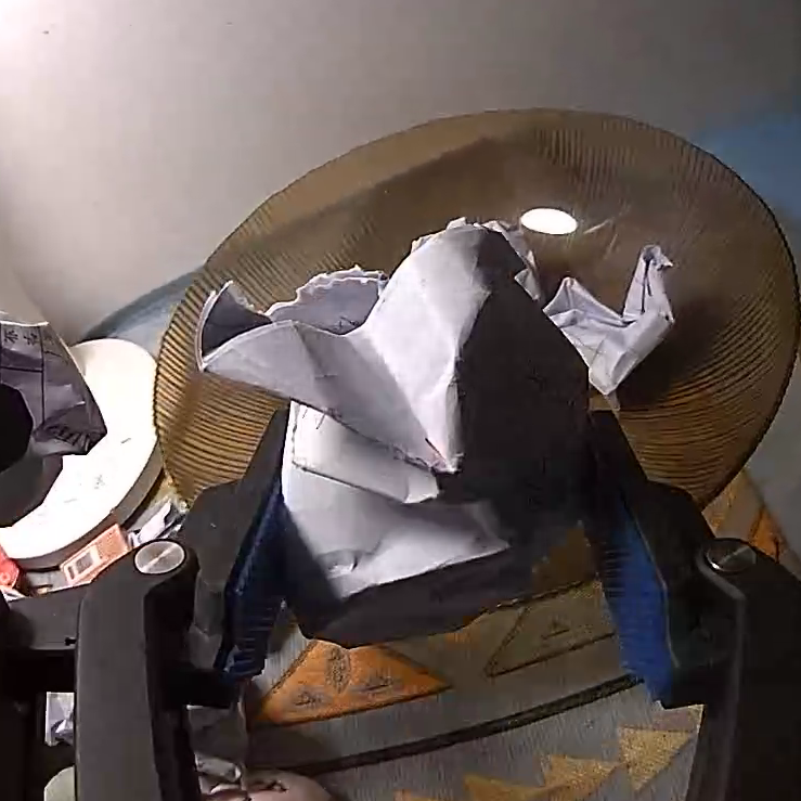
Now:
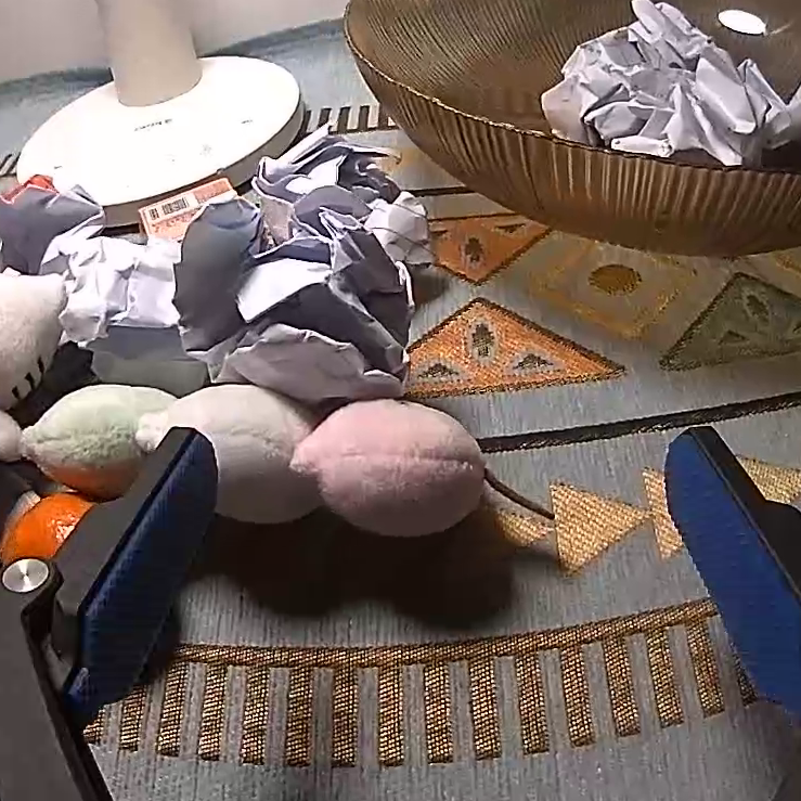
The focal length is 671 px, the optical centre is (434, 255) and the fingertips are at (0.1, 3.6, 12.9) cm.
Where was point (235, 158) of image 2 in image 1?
[122, 492]
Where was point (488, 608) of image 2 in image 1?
out of view
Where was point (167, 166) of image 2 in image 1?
[71, 509]
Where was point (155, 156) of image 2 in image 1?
[59, 504]
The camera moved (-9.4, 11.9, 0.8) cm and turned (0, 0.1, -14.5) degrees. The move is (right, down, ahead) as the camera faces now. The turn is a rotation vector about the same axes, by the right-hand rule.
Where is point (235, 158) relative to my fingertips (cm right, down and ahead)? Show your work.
In image 1: (122, 492)
Lens distortion: too large to triangulate
Depth ≈ 28.6 cm
Right of the camera ≈ -8.8 cm
Down from the camera ≈ -4.3 cm
From the fingertips = (right, down, depth) - fingertips = (-8.8, -4.3, 28.6) - (0.1, 3.6, 12.9) = (-8.9, -7.9, 15.7) cm
Between the fingers? no
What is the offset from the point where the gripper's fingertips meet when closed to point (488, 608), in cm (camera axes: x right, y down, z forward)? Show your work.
In image 1: out of view, so can't triangulate
Depth ≈ 14.7 cm
Right of the camera ≈ 1.3 cm
Down from the camera ≈ 8.6 cm
From the fingertips = (right, down, depth) - fingertips = (1.3, 8.6, 14.7) - (0.1, 3.6, 12.9) = (1.2, 5.0, 1.8) cm
Between the fingers? no
